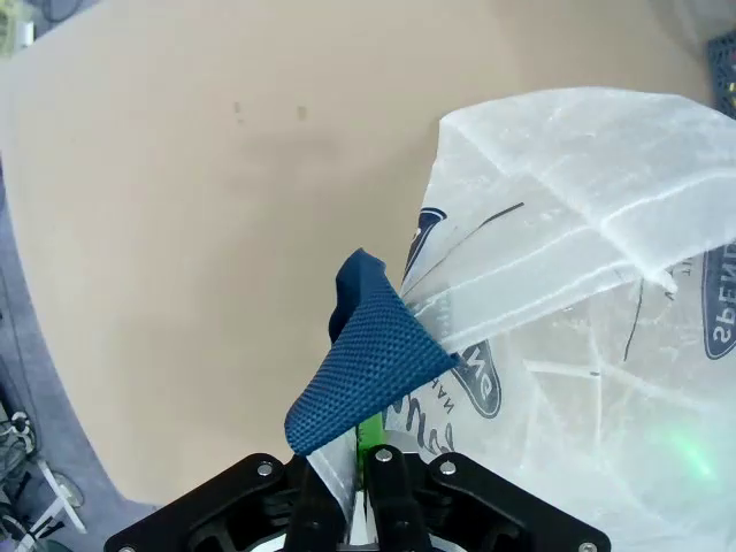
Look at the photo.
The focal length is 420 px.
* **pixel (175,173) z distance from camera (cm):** 35.1
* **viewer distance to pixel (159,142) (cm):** 34.4
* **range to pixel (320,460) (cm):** 9.4
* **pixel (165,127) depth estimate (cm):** 34.0
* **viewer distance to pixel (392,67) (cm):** 32.6
